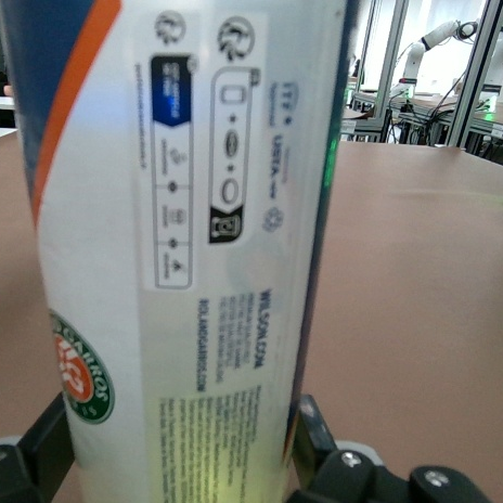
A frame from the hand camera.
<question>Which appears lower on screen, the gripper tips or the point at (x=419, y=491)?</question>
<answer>the point at (x=419, y=491)</answer>
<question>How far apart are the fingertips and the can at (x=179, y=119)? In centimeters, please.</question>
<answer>13.0</answer>
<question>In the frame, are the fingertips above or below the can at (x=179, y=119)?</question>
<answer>below</answer>
